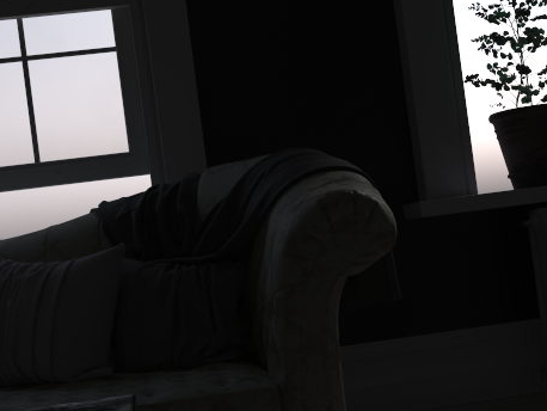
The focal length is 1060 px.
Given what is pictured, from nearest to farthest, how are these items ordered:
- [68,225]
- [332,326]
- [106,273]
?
[332,326], [106,273], [68,225]

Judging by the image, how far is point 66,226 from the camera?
3985 mm

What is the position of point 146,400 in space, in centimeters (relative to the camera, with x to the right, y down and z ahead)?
(-36, 55, 295)

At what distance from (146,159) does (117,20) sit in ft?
1.99

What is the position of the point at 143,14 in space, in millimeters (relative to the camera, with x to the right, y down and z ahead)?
(-554, -812, 4543)

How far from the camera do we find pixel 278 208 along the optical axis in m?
3.32

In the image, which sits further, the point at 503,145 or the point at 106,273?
the point at 503,145

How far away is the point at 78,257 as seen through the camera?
12.7ft

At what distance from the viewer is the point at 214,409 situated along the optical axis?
2.93m

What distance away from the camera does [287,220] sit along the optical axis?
3081 millimetres

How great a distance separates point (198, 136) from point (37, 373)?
1.43 m

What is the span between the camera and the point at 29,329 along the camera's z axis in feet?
11.3

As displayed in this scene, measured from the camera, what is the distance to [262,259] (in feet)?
11.3

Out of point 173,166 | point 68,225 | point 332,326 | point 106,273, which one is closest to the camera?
point 332,326

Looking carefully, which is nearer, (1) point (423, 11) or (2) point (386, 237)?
(2) point (386, 237)

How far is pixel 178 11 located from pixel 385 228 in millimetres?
1894

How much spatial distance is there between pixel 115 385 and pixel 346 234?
2.80 feet

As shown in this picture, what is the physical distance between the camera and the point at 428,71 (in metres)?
4.64

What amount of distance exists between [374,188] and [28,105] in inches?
75.2

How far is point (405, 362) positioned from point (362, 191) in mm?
1849

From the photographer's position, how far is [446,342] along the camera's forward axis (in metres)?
4.71

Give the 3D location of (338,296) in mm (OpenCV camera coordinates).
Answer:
(184, 259, 2993)

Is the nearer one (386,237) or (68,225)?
(386,237)
